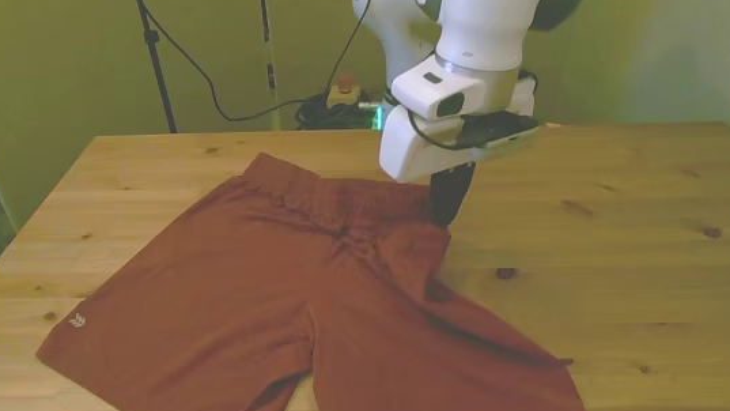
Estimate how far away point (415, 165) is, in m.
0.553
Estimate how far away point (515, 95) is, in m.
0.584
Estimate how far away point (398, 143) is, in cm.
53.7
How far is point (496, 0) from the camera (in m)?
0.470
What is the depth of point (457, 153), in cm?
58.0
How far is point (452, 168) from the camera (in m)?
0.601
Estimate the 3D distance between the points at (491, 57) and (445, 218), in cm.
22.1
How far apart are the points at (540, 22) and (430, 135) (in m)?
0.182
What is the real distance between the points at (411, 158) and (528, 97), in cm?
16.7
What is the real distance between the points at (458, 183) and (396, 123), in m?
0.136
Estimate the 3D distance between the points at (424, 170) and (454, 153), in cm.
4.1
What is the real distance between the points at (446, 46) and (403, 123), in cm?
8.6
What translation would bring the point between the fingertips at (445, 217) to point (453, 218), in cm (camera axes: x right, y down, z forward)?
0.8, 0.1, -0.9
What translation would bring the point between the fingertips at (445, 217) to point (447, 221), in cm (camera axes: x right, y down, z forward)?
0.1, 0.4, -1.2
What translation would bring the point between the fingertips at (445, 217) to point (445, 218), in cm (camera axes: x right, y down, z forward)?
-0.4, 0.0, -1.8
